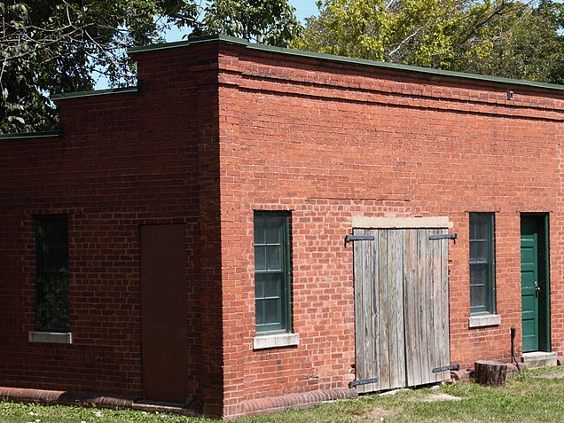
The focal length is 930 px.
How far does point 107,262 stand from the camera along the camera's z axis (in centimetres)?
1325

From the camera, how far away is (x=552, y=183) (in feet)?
53.7

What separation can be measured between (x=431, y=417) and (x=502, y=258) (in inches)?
176

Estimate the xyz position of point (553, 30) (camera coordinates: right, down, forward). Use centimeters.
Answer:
(1237, -824, 4196)

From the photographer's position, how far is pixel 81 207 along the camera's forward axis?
1352 cm

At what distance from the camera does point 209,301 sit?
1212 centimetres

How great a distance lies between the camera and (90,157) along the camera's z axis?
13426 mm

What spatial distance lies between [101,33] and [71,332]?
977cm

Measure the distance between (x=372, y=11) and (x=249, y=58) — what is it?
77.5ft

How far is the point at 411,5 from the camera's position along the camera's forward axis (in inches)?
1401

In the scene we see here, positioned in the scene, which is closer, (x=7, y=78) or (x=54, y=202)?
(x=54, y=202)

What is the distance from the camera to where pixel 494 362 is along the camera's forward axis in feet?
49.5

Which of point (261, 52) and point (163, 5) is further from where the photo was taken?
point (163, 5)

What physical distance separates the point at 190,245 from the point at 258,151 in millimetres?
1565

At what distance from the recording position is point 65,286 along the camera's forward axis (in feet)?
45.2

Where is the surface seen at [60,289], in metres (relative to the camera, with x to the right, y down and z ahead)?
(-3.28, 1.16, 13.83)

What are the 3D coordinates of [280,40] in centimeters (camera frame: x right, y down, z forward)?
(-3, -422, 2288)

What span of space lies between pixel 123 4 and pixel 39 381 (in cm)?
998

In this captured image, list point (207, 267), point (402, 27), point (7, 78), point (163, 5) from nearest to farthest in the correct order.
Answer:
point (207, 267) → point (7, 78) → point (163, 5) → point (402, 27)

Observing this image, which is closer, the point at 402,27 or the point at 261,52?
the point at 261,52

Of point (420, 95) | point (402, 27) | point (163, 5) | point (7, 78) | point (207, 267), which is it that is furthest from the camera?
point (402, 27)

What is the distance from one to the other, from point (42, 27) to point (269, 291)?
34.4ft

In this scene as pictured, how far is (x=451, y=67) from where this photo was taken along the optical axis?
3688cm
